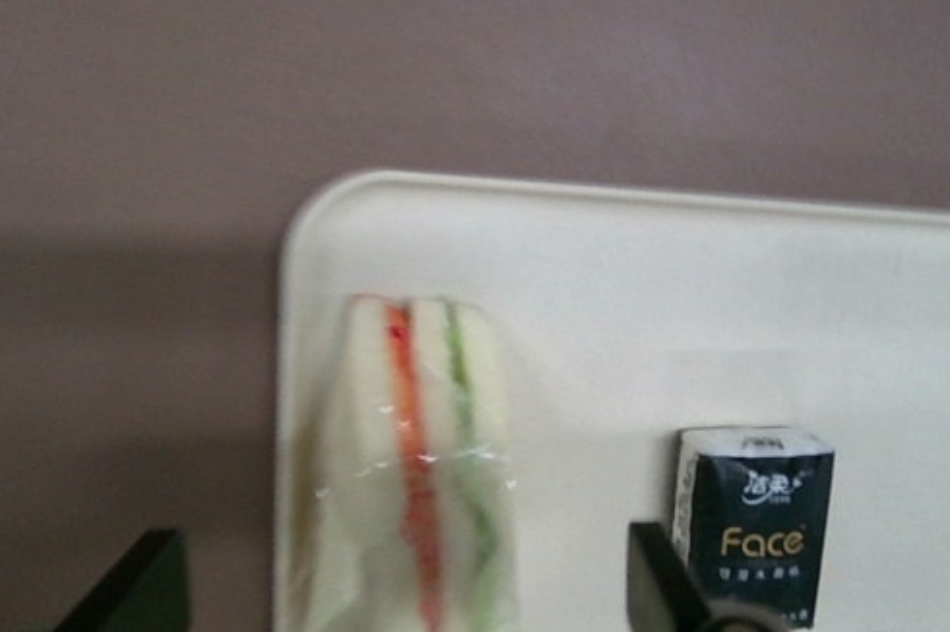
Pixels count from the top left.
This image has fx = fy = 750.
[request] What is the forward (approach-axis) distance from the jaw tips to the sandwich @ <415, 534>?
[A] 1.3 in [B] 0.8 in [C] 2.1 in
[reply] C
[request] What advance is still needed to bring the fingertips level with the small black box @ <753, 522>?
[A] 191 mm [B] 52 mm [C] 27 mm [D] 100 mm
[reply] D
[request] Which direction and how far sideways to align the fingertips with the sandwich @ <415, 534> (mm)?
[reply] 15 mm to the left
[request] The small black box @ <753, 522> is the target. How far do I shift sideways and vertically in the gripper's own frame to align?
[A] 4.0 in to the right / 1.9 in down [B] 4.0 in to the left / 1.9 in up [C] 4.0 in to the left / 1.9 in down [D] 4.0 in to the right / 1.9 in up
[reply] A
